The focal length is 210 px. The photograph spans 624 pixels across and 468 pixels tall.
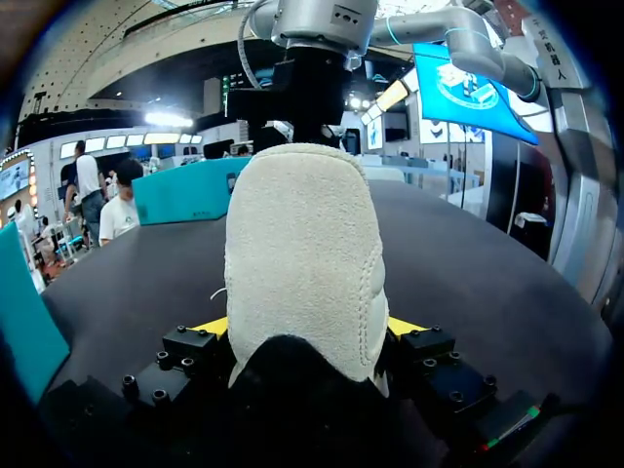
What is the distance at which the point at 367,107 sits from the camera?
202.23 inches

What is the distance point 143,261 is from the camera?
255 millimetres

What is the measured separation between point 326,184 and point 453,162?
4109 mm

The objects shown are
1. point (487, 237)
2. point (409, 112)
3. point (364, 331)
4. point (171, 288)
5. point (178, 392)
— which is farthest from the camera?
point (409, 112)

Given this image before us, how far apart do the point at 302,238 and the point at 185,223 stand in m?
0.47

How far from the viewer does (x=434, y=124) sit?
3276mm

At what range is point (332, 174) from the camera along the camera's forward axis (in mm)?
73

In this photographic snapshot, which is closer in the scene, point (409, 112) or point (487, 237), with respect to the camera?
point (487, 237)

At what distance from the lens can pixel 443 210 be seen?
1.470ft

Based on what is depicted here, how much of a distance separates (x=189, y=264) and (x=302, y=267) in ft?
0.80

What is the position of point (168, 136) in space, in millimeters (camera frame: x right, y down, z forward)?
(-4489, -3223, 4791)

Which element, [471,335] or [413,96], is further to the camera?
[413,96]

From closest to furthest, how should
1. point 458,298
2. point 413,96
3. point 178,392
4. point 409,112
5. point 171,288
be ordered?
point 178,392, point 458,298, point 171,288, point 413,96, point 409,112

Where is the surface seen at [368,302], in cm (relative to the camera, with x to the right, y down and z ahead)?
(2.0, 2.3, 6.9)

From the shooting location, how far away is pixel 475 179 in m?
1.82

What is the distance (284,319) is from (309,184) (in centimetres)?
4.7

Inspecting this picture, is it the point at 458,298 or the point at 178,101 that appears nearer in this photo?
the point at 458,298

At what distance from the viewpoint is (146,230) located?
0.41 m

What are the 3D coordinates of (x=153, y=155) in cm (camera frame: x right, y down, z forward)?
(-480.4, -255.9, 459.3)

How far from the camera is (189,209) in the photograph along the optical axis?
0.44 meters

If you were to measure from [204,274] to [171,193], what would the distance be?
334 mm

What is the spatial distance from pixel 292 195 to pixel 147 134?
7.43 metres

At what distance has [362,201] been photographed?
7.4cm
